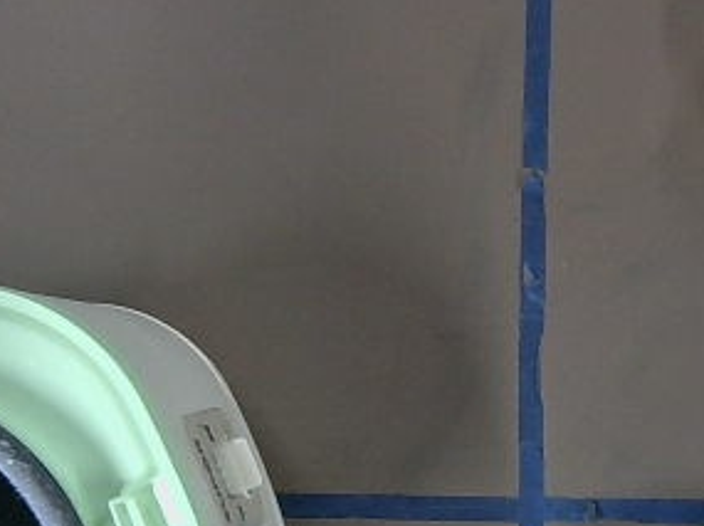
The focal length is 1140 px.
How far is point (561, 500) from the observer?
44.9cm

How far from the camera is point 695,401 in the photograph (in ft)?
1.461

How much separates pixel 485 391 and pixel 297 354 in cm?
7.7

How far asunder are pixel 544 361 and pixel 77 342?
8.18 inches

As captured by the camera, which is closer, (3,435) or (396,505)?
(3,435)

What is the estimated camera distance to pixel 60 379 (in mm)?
309

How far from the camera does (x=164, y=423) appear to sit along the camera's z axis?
12.68 inches

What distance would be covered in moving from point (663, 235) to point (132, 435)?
0.778 ft

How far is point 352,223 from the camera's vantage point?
464 millimetres

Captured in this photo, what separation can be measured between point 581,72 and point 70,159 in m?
0.210

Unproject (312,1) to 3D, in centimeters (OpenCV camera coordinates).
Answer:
(-1.6, -10.5, 47.0)

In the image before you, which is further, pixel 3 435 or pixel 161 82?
pixel 161 82

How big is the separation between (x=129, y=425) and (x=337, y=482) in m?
0.164

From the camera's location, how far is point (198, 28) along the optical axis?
0.475 meters

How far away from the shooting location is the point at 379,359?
460 millimetres

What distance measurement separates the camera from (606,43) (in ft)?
1.496

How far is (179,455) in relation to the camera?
320 millimetres

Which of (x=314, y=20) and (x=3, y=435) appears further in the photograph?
(x=314, y=20)

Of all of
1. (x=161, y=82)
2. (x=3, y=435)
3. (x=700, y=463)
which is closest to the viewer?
(x=3, y=435)

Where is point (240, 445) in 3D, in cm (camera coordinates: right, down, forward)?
(-3.8, 6.2, 38.8)

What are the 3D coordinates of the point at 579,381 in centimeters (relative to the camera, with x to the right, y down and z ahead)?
(9.1, 4.7, 45.1)

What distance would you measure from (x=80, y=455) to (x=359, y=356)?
17.6 centimetres

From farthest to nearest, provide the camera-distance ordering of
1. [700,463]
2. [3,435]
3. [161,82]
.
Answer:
[161,82]
[700,463]
[3,435]
